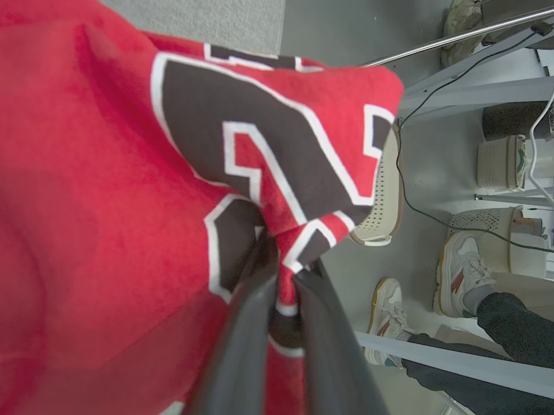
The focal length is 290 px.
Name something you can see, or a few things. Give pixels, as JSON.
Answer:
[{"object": "crumpled garment", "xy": [48, 201]}]

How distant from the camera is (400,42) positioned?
1.087 meters

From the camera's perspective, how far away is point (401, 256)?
113.8cm

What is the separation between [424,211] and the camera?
1.237 meters

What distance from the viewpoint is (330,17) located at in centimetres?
84.7

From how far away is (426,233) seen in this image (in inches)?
49.32

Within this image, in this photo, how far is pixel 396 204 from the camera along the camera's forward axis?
83.6 cm

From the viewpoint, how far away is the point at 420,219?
1.229 m
